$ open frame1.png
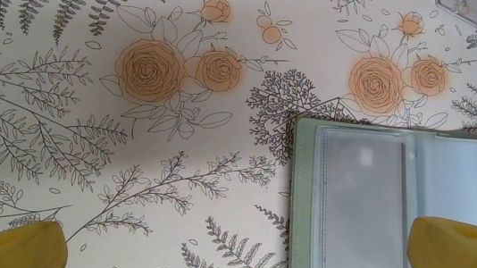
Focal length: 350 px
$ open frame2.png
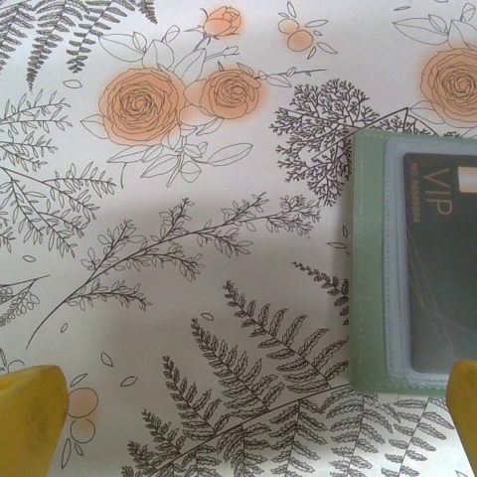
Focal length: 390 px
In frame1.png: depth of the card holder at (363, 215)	20 centimetres
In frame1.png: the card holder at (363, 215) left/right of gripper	Right
